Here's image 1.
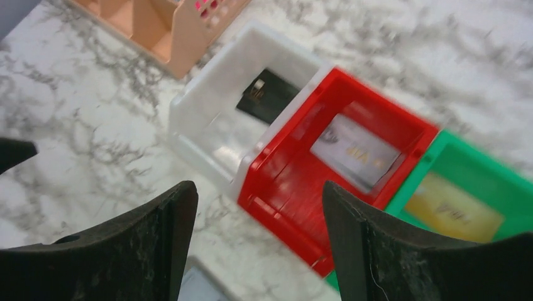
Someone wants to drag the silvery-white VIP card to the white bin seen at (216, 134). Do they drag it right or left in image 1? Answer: left
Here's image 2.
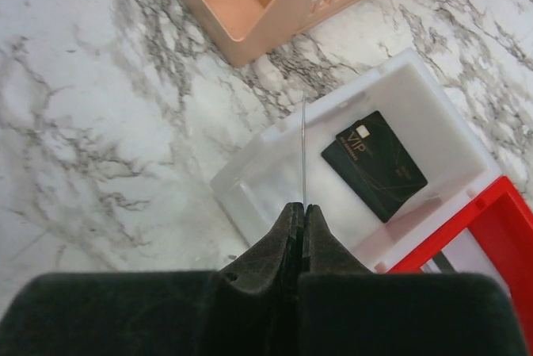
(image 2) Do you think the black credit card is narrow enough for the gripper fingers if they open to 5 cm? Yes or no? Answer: no
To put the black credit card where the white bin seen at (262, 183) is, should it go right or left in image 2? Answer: left
